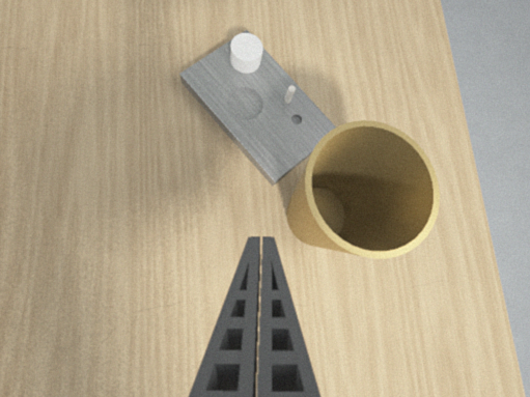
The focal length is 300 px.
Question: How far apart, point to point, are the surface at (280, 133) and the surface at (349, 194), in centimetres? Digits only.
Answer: 6.5

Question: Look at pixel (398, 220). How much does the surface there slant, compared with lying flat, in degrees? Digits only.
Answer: 83

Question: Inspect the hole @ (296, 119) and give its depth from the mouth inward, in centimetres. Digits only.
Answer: 0.4

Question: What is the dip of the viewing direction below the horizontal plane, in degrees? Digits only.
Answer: 76

